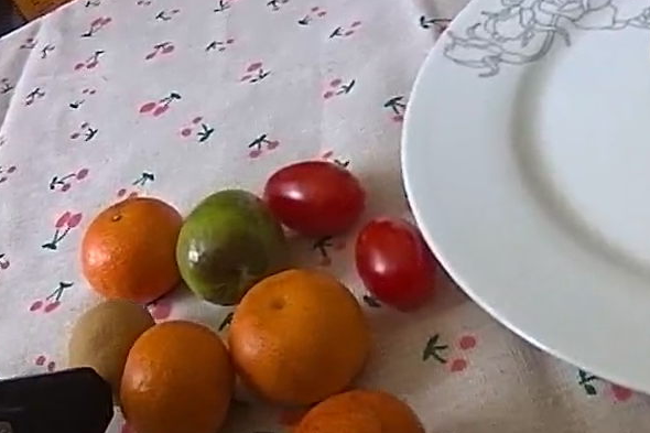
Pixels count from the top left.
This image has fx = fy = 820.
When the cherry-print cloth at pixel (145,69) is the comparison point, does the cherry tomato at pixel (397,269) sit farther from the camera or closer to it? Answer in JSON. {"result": "closer"}
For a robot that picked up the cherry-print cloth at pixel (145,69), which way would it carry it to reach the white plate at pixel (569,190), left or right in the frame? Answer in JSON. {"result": "right"}
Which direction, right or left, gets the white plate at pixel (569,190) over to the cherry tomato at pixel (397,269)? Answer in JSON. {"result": "left"}
